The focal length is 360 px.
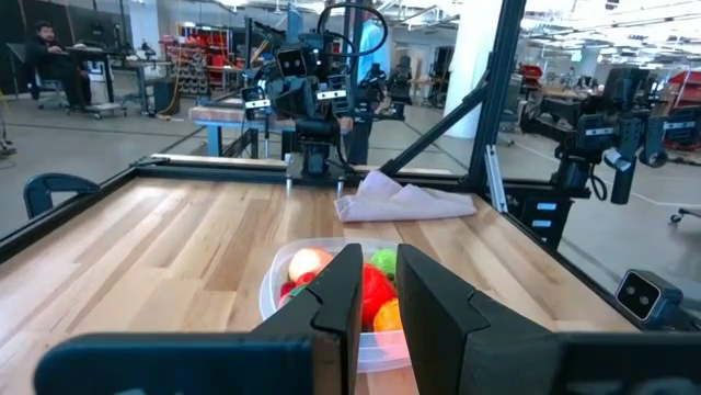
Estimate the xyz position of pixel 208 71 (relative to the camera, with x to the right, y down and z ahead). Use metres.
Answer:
(-1.887, -1.677, 4.600)

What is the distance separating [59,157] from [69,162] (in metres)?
0.212

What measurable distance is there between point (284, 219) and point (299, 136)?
0.223 m

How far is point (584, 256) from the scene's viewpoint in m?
2.187

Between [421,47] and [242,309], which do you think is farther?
[421,47]

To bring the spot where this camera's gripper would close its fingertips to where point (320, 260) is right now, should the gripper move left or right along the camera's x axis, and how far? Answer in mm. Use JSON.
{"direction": "left", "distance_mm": 45}

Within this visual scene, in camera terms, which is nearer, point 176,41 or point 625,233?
point 625,233

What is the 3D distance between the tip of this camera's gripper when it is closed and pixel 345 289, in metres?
0.037

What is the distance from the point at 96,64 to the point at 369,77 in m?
5.042

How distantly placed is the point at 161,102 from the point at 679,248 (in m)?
5.431

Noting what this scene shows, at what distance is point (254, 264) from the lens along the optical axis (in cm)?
44.6

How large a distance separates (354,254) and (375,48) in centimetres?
59.0

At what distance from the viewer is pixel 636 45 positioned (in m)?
3.907

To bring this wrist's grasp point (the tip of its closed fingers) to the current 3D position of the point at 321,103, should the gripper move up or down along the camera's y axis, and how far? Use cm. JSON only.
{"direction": "up", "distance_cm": 17.7}

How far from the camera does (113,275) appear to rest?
402 millimetres

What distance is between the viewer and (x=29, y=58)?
158.58 inches

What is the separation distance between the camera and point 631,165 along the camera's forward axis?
0.653m

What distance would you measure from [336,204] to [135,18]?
515.0 cm

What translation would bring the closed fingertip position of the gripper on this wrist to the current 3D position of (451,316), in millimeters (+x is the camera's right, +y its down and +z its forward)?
(8, 2, -45)

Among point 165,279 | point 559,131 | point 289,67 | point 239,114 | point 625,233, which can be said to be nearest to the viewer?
point 165,279

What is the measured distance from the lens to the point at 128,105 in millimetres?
4651

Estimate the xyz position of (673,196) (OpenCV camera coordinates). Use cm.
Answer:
(312.2, -3.6, 342.5)

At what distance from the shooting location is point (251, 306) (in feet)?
1.219

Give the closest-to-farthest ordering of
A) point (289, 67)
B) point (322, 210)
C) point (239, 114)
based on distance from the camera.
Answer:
point (289, 67) < point (322, 210) < point (239, 114)

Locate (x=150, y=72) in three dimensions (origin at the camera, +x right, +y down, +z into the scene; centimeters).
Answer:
(-260.8, -164.0, 452.1)

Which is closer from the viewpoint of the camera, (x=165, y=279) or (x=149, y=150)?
(x=165, y=279)

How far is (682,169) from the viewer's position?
4.499 meters
